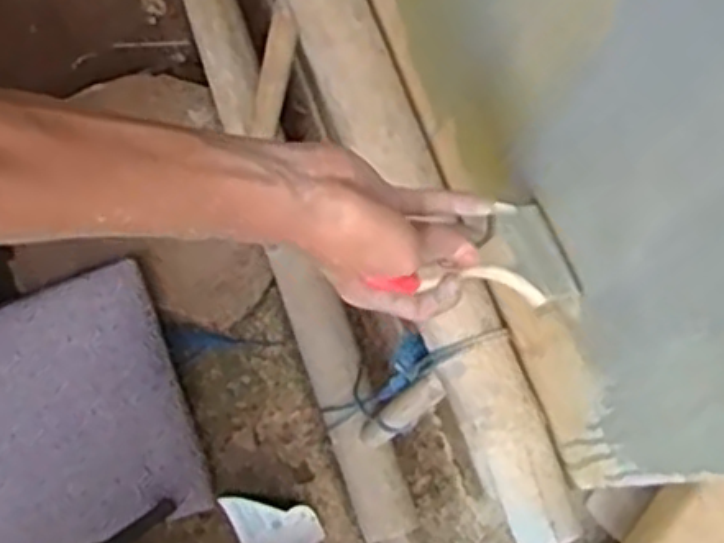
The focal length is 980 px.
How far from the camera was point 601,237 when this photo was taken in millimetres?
594

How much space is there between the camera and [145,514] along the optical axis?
1177 mm

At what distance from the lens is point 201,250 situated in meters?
1.214

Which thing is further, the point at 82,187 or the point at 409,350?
the point at 409,350

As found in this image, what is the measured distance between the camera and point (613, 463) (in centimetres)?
70.3

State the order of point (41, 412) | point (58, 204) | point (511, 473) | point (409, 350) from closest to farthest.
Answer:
point (58, 204), point (511, 473), point (409, 350), point (41, 412)

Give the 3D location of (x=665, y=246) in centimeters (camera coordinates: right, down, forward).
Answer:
(15.9, -1.3, 52.4)

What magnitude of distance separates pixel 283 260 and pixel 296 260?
0.016 m

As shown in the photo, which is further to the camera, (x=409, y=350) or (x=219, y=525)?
(x=219, y=525)

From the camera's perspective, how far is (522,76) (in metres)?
0.631

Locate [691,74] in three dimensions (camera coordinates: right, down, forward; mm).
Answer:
(148, -88, 448)

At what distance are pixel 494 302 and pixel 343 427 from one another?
0.362m

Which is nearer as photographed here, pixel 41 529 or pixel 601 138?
pixel 601 138

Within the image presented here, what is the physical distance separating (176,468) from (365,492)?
0.239m

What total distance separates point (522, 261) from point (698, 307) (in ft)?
0.459

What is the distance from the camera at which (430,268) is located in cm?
57.7

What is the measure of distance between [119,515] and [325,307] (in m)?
0.355

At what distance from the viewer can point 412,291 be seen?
56.9 cm

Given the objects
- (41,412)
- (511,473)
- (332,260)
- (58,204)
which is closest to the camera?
(58,204)

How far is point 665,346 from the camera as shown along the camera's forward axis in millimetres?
564

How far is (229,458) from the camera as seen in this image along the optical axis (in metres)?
1.239

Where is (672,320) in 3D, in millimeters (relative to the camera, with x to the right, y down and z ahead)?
(167, 26, 539)

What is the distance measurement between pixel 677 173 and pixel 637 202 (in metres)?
0.052
